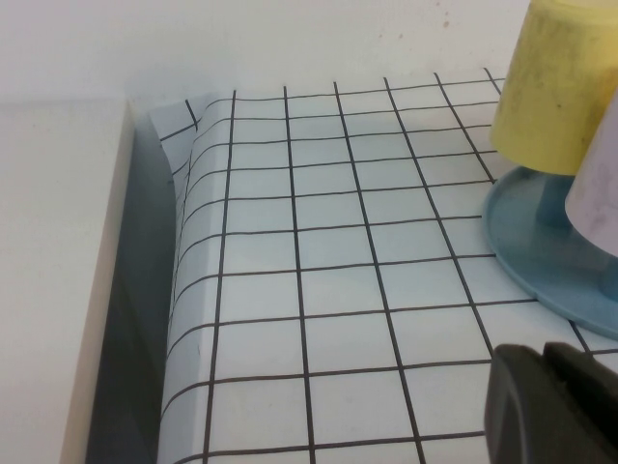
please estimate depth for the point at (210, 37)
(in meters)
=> 0.534 m
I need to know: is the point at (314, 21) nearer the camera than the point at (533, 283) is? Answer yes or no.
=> no
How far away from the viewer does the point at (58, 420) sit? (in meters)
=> 0.295 m
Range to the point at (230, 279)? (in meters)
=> 0.371 m
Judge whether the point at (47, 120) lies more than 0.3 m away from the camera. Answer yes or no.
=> yes
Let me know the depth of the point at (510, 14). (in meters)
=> 0.558 m
